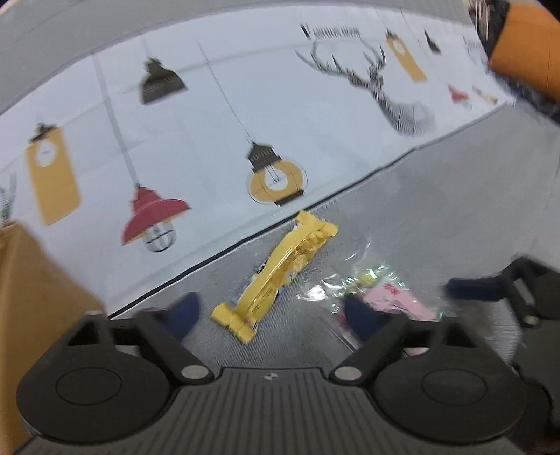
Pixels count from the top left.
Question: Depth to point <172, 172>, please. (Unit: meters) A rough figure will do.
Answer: approx. 0.26 meters

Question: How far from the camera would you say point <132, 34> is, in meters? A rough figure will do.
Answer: approx. 0.23 meters

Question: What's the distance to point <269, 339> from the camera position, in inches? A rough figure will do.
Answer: approx. 7 inches

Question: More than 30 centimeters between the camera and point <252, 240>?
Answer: no

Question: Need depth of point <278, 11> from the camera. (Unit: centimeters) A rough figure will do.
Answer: approx. 30 centimeters

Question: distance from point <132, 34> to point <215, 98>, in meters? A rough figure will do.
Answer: approx. 0.17 meters

